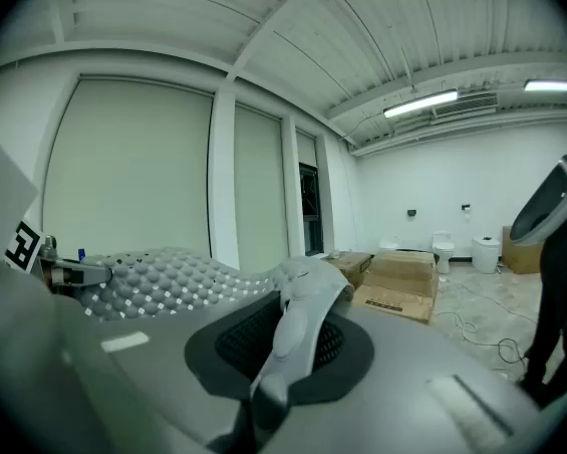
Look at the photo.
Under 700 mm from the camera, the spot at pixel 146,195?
No.
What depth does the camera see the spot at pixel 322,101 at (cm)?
183.1
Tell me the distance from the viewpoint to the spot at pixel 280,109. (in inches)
66.3
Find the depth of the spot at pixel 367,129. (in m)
2.402
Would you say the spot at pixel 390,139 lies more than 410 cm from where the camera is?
No.
